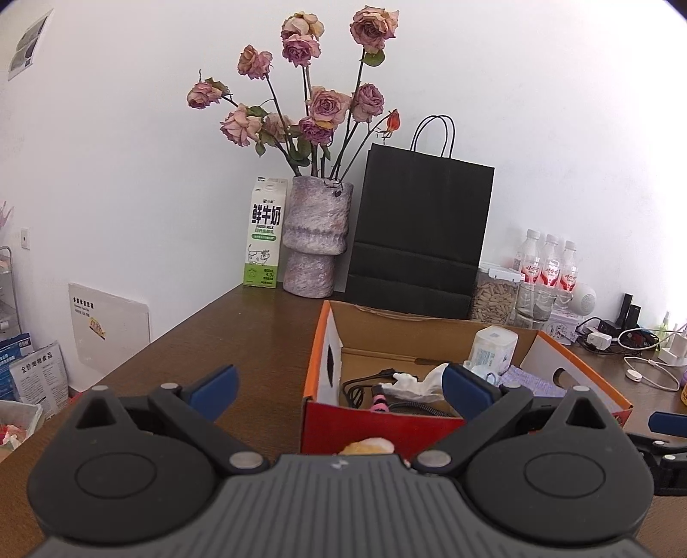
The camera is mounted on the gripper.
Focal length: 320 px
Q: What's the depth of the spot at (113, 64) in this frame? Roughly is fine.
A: 652 millimetres, roughly.
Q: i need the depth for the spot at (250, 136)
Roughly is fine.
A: 498 millimetres.
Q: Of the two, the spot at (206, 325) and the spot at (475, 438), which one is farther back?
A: the spot at (206, 325)
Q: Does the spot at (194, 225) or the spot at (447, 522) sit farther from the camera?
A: the spot at (194, 225)
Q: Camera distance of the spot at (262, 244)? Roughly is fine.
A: I'd estimate 643 millimetres.
